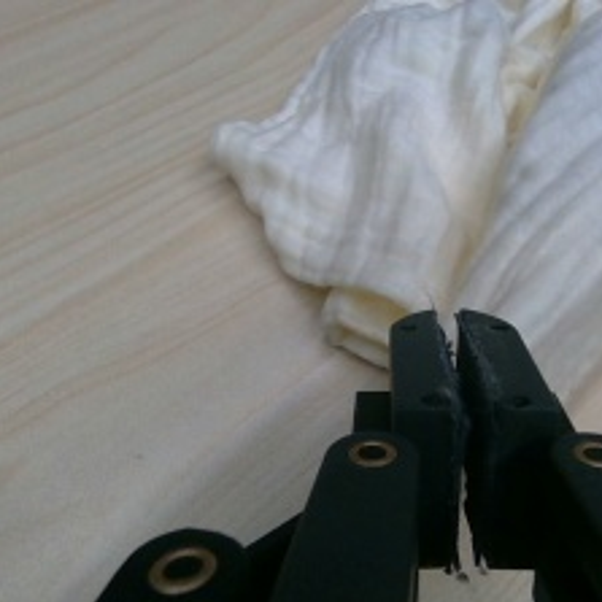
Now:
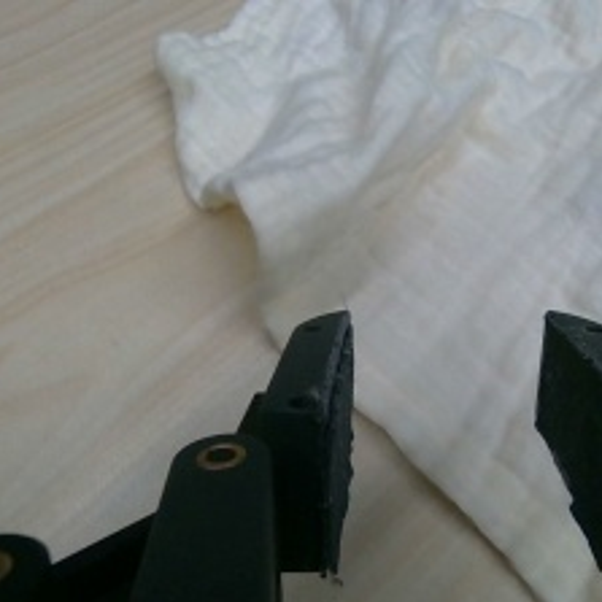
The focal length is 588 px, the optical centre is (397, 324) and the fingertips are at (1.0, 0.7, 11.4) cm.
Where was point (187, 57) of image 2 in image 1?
[252, 142]
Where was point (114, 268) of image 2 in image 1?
[143, 367]
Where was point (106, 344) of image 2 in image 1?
[132, 456]
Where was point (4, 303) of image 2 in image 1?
[16, 408]
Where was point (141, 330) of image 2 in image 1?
[174, 439]
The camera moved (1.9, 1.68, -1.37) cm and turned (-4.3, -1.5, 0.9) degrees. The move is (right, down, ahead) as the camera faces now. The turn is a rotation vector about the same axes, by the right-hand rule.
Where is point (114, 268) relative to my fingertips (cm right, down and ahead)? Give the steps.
Match in image 1: (143, 367)
Lens distortion: small
Without the rotation = (143, 367) rotated by (4.3, 1.5, -0.9) degrees = (162, 326)
Shift in y = 326 - 268 = 58 px
Pixels from centre = 326 - 324 = 2 px
Depth = (focal length · move down - pixels from centre · move ahead) / shift = (588 · 1.68 - 2 · (-1.37)) / 58 = (987.84 - (-2.74)) / 58 = 990.58 / 58 = 17.1 cm
Right of the camera = (x - centre x) · depth / focal length = (114 - 397) · 17.1 / 588 = -8.2 cm
Down from the camera = (y - centre y) · depth / focal length = (268 - 324) · 17.1 / 588 = -1.6 cm
From the fingertips = (right, down, depth) - fingertips = (-8.2, -1.6, 17.1) - (1.0, 0.7, 11.4) = (-9.2, -2.3, 5.7) cm
Between the fingers? no
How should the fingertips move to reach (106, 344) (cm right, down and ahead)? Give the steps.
Match in image 1: (132, 456)
Lens distortion: small
Without the rotation = (132, 456) rotated by (4.3, 1.5, -0.9) degrees = (156, 413)
Shift in y = 413 - 344 = 69 px
Pixels from centre = 413 - 324 = 89 px
Depth = (focal length · move down - pixels from centre · move ahead) / shift = (588 · 1.68 - 89 · (-1.37)) / 69 = (987.84 - (-121.93)) / 69 = 1109.77 / 69 = 16.1 cm
Right of the camera = (x - centre x) · depth / focal length = (106 - 397) · 16.1 / 588 = -8.0 cm
Down from the camera = (y - centre y) · depth / focal length = (344 - 324) · 16.1 / 588 = 0.5 cm
From the fingertips = (right, down, depth) - fingertips = (-8.0, 0.5, 16.1) - (1.0, 0.7, 11.4) = (-9.0, -0.2, 4.7) cm
Between the fingers? no
